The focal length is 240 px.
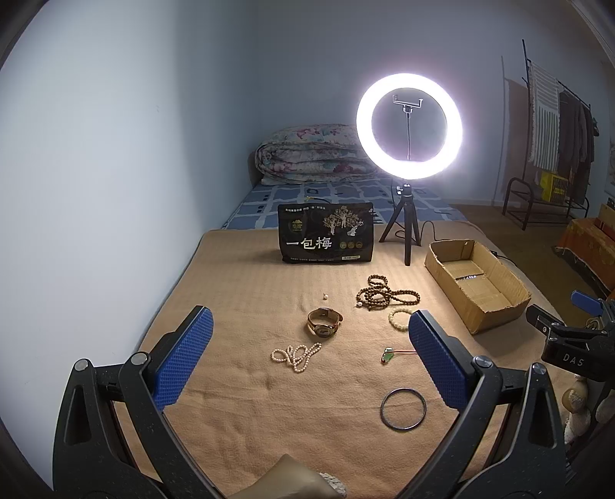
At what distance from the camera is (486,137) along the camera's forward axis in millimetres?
1527

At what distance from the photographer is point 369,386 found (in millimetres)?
302

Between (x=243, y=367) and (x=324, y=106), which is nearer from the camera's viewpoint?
(x=243, y=367)

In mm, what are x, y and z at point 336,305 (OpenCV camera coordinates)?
(58, 128, 465)

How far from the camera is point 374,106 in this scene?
448 millimetres

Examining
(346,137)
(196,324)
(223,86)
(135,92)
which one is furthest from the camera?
(346,137)

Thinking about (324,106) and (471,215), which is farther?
(471,215)

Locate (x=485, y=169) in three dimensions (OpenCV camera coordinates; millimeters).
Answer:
(1644, -681, 1675)

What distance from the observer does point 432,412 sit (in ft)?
0.791

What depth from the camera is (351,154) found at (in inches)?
48.61

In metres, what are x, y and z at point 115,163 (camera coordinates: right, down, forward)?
(-0.369, -0.151, 0.323)

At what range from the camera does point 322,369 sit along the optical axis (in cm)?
33.7

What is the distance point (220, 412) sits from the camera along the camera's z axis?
26.4cm

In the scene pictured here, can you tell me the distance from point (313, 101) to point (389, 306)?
5.029ft

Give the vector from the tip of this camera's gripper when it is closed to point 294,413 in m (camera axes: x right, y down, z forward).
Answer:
(-0.020, 0.208, 0.141)

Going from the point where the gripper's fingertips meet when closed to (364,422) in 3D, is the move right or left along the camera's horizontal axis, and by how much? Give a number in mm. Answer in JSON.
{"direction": "right", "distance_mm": 78}

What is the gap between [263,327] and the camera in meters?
0.419

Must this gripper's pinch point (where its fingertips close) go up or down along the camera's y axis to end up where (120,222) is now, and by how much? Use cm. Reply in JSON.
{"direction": "up", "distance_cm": 7.4}

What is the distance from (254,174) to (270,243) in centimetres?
79.4

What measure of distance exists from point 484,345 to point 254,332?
43.8 centimetres

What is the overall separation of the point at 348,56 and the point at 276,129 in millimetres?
783

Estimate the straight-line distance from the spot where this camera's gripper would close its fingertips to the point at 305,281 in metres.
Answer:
0.411

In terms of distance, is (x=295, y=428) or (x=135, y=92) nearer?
(x=295, y=428)

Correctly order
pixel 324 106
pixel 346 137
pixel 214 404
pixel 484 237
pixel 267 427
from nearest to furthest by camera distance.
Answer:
1. pixel 267 427
2. pixel 214 404
3. pixel 484 237
4. pixel 346 137
5. pixel 324 106

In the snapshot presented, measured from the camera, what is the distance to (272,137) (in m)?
1.196

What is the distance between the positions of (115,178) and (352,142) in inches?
44.16

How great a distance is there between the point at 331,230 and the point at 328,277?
0.379 ft
